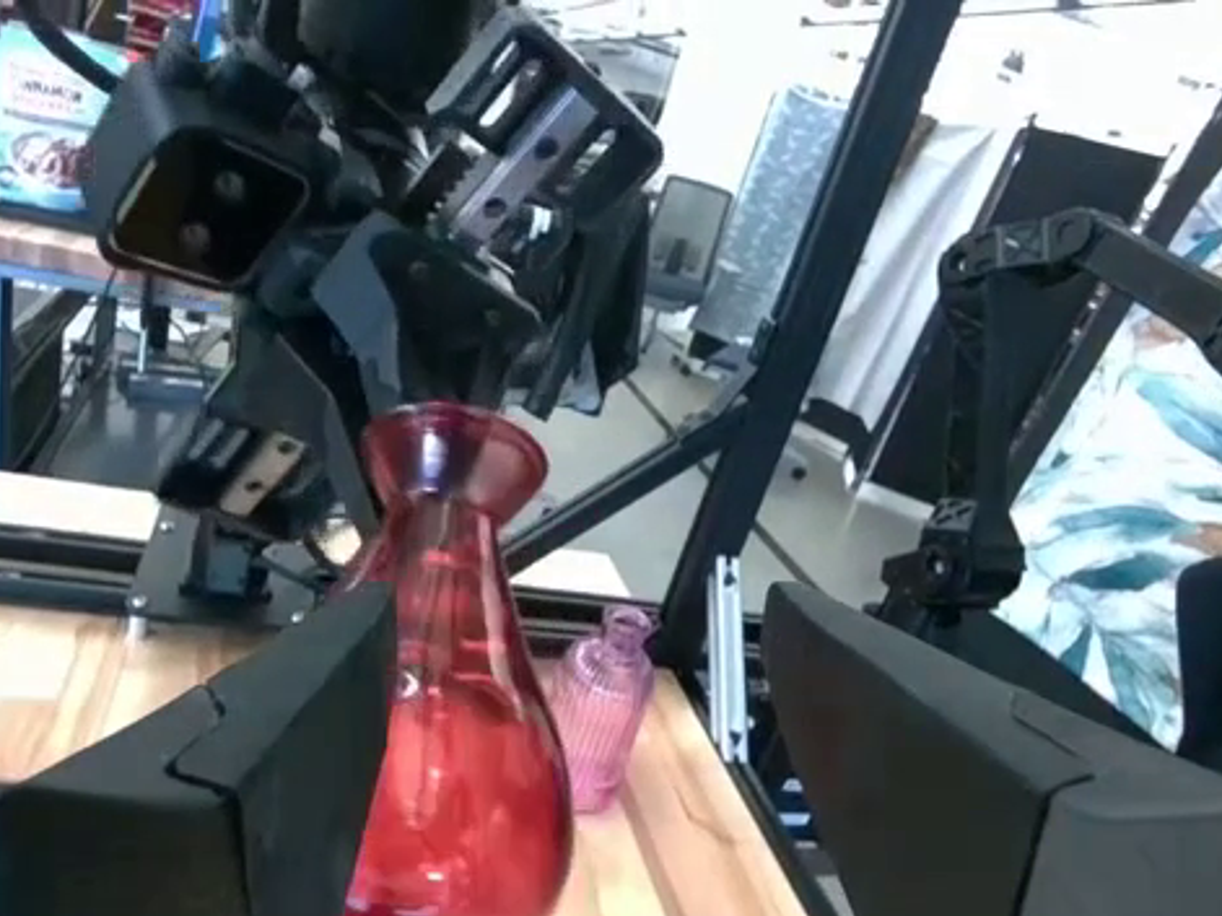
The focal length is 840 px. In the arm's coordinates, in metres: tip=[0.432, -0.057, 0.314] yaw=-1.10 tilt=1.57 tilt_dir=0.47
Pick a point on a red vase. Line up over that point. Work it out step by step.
Red vase: at (468, 844)
Spot straight below the gripper: (513, 883)
Gap right in the image ≈ -0.007 m
Gap up in the image ≈ 0.002 m
Image right, in the arm's axes = (cos(yaw), sin(yaw)) = (cos(-1.10), sin(-1.10)) = (0.454, -0.891)
Image up, in the arm's axes = (-sin(yaw), cos(yaw)) = (0.891, 0.454)
Move = gap right · image right + gap up · image up = -0.007 · (0.454, -0.891) + 0.002 · (0.891, 0.454) = (-0.001, 0.007) m
Goal = tip + move = (0.432, -0.057) + (-0.001, 0.007) = (0.431, -0.050) m
Length of the move = √((-0.001)² + 0.007²) = 0.007 m
Lined up before moving (within 0.02 m)? 0.007 < 0.02, so yes
